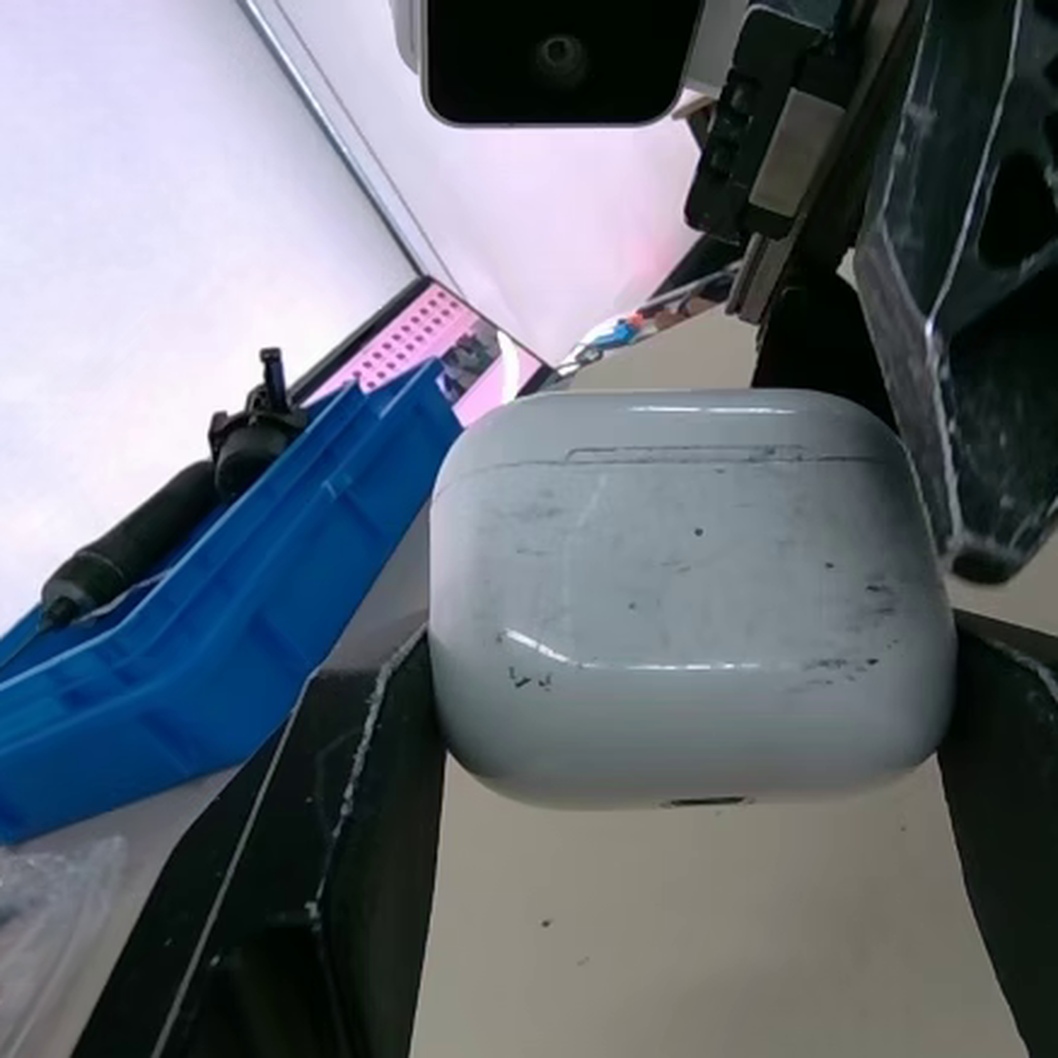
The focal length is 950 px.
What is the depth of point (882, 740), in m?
0.084
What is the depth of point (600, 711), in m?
0.081
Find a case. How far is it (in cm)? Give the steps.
Pixel: (692, 593)
Edges: (430, 608), (944, 585)
Size in the image = sqrt((944 - 430)^2 + (608 - 585)^2) = 515 px
Actual size ≈ 4.8 cm
Distance from the camera = focal length * actual size / size in the image = 950 * 4.8 / 515 = 8.9 cm
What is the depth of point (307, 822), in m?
0.066
